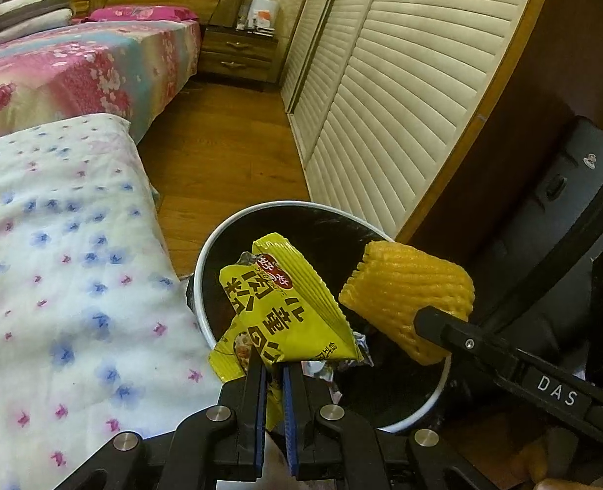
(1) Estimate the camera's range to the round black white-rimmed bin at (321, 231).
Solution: 27.6 centimetres
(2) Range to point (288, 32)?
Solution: 194.6 centimetres
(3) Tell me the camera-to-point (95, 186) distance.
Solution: 17.6 centimetres
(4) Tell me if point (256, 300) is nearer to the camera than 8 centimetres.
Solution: no
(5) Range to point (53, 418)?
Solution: 7.8 centimetres
